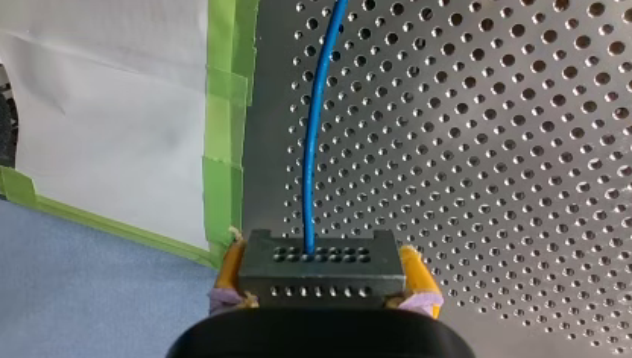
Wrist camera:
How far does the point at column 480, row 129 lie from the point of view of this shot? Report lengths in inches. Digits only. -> 14
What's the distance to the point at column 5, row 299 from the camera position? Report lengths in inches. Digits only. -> 26
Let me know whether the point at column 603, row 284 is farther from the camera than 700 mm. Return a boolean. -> False
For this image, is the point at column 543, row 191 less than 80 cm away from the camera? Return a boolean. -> True
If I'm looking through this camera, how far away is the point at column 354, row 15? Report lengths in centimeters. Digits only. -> 33
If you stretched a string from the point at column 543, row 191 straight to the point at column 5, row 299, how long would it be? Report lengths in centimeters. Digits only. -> 71
